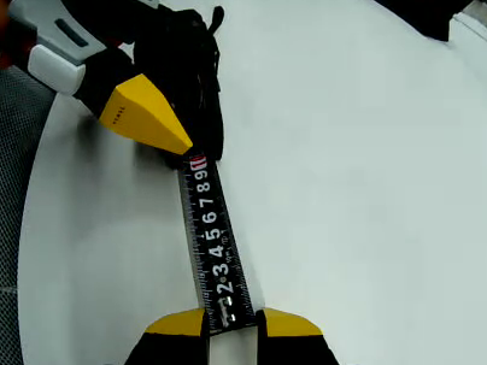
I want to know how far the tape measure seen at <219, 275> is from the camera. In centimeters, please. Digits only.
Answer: 11.5
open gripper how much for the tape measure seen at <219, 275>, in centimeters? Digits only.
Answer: 2.3
